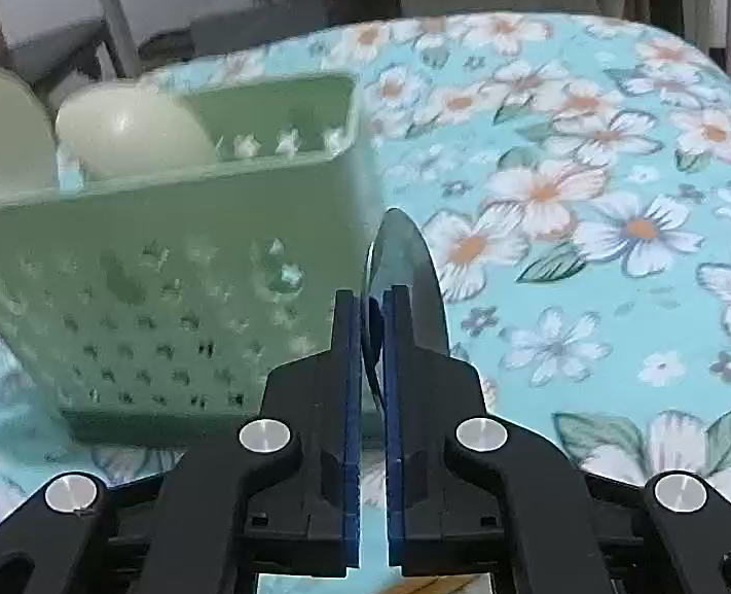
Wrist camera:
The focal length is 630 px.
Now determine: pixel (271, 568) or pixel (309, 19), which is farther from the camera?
Pixel (309, 19).

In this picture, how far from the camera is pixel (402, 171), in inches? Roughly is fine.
15 inches.

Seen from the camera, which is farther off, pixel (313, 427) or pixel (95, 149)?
Pixel (95, 149).

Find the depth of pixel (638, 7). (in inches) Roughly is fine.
49 inches.

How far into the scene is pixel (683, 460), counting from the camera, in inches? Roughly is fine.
8 inches.

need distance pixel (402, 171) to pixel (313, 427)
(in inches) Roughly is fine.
13 inches.

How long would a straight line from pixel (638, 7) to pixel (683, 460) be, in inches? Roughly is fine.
53 inches.

